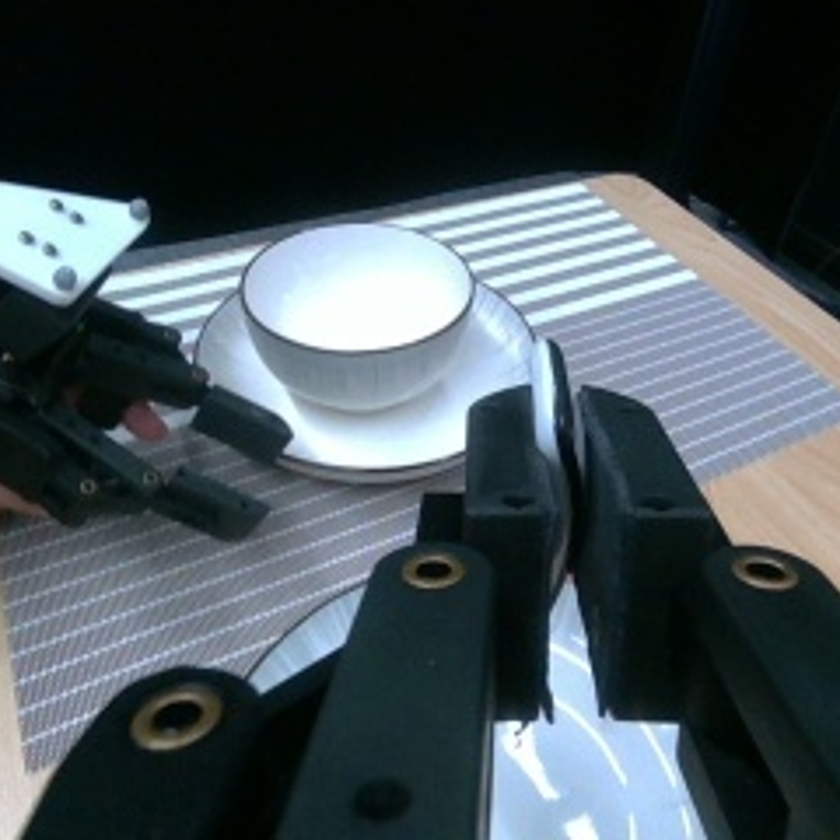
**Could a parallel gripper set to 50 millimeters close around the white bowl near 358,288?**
no

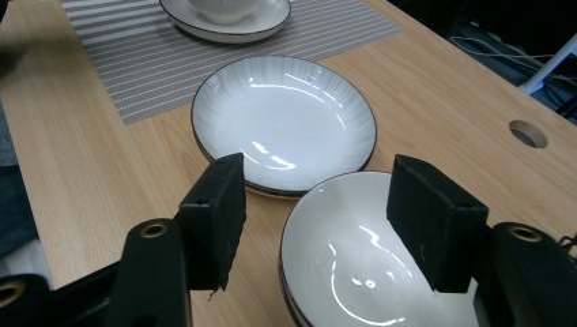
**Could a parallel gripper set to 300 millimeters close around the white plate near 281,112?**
yes

